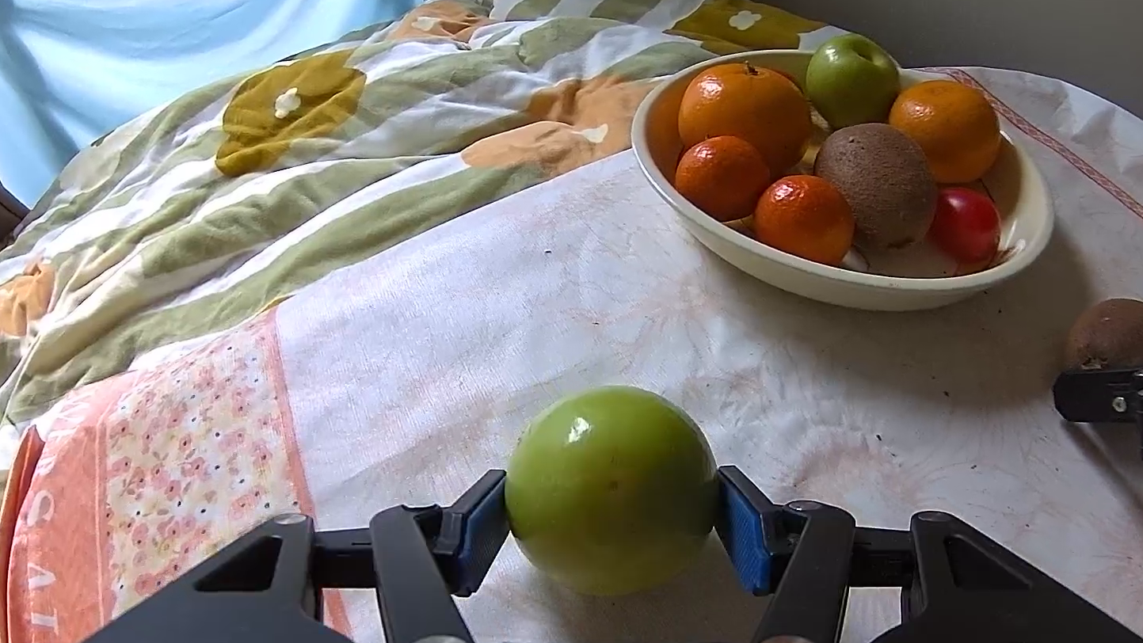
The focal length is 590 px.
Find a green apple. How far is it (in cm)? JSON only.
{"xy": [611, 492], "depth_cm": 11.6}
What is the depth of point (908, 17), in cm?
80.7
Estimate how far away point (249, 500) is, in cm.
18.4
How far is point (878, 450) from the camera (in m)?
0.18
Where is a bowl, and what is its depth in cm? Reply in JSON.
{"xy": [1016, 185], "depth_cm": 23.0}
